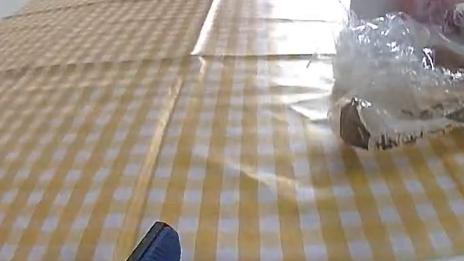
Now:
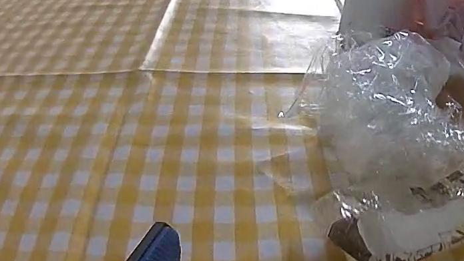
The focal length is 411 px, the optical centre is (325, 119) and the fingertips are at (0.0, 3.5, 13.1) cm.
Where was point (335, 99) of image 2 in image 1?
[344, 52]
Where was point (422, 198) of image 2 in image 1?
[411, 116]
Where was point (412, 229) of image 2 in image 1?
[402, 124]
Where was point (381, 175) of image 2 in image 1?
[378, 98]
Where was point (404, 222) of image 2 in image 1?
[396, 121]
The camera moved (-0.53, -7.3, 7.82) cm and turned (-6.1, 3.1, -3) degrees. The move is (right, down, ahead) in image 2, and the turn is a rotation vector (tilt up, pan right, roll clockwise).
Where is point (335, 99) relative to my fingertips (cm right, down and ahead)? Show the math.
Match in image 1: (344, 52)
Lens distortion: small
Without the rotation = (344, 52) rotated by (6.1, -3.1, 3) degrees = (327, 7)
Disparity in y = 7 - 99 = -92 px
Pixels from centre = 7 - 119 = -112 px
Depth = (focal length * move down - pixels from centre * move ahead) / disparity = (411 * (-7.3) - (-112) * 7.82) / (-92) = (-3000.3 - (-875.84)) / (-92) = -2124.46 / (-92) = 23.1 cm
Right of the camera = (x - centre x) * depth / focal length = (335 - 325) * 23.1 / 411 = 0.6 cm
Down from the camera = (y - centre y) * depth / focal length = (99 - 119) * 23.1 / 411 = -1.1 cm
Offset = (right, down, depth) - fingertips = (0.6, -1.1, 23.1) - (0.0, 3.5, 13.1) = (0.6, -4.6, 10.0) cm
Between the fingers? no
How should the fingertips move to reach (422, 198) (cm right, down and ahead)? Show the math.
Match in image 1: (411, 116)
Lens distortion: small
Without the rotation = (411, 116) rotated by (6.1, -3.1, 3) degrees = (390, 76)
Disparity in y = 76 - 198 = -122 px
Pixels from centre = 76 - 119 = -43 px
Depth = (focal length * move down - pixels from centre * move ahead) / disparity = (411 * (-7.3) - (-43) * 7.82) / (-122) = (-3000.3 - (-336.26)) / (-122) = -2664.04 / (-122) = 21.8 cm
Right of the camera ~ 5.3 cm
Down from the camera ~ 4.3 cm
Offset = (right, down, depth) - fingertips = (5.3, 4.3, 21.8) - (0.0, 3.5, 13.1) = (5.3, 0.8, 8.7) cm
Between the fingers? no
